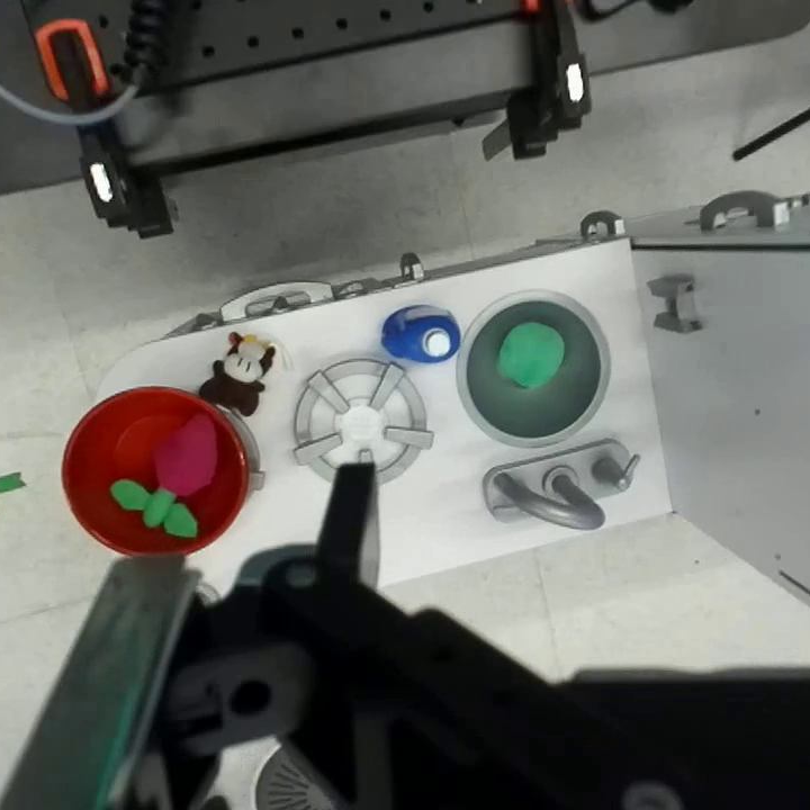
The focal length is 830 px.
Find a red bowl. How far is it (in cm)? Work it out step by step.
Position in the image: (119, 434)
Edges: (62, 473), (247, 469)
Size in the image = √((247 − 62)² + (473 − 469)²) = 185 px
True size ≈ 15.8 cm
Distance from the camera = focal length × true size / size in the image = 830 × 15.8 / 185 = 70.9 cm
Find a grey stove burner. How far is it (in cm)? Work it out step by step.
Position in the image: (359, 423)
Edges: (294, 421), (425, 421)
Size in the image = 425 − 294 = 131 px
True size ≈ 13.0 cm
Distance from the camera = focal length × true size / size in the image = 830 × 13.0 / 131 = 82.4 cm
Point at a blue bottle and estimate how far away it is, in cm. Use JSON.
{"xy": [419, 330], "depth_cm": 72.3}
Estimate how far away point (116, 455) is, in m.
0.760
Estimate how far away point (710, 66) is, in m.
1.262
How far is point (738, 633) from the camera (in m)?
1.439
